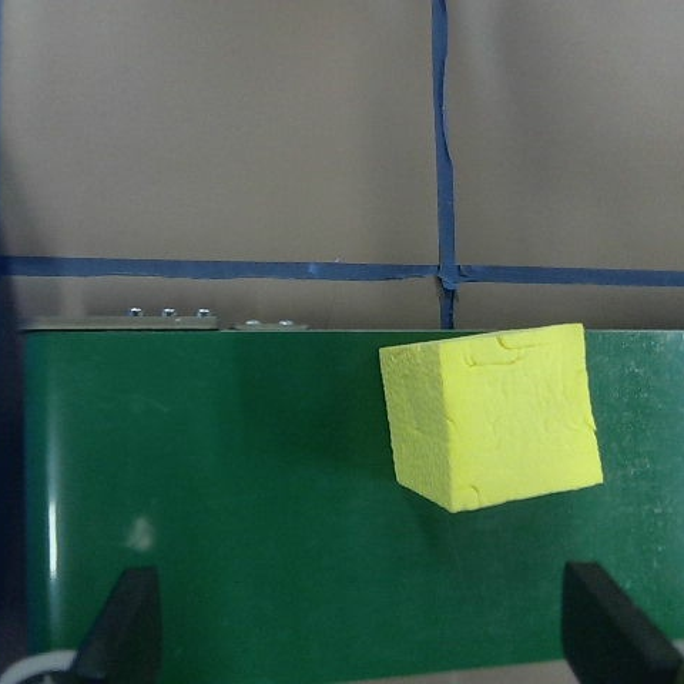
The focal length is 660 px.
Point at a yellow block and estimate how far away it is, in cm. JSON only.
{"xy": [492, 423], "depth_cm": 21.7}
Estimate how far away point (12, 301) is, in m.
0.33
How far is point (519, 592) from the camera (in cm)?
28.8
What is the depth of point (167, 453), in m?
0.27
